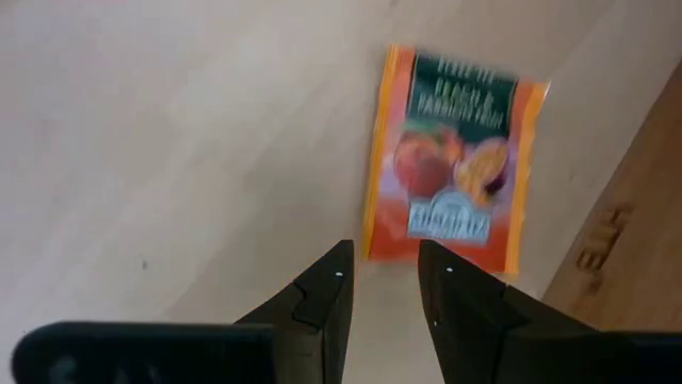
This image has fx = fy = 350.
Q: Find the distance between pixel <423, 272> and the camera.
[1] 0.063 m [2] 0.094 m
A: 2
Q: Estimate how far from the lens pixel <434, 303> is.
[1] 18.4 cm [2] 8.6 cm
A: 2
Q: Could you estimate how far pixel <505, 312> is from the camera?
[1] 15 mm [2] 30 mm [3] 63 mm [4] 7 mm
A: 3
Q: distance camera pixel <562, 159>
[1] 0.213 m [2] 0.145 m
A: 2
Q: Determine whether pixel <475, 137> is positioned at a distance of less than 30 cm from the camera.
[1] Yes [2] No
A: 1
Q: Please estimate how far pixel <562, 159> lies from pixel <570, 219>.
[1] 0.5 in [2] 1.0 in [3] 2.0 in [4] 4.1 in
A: 2
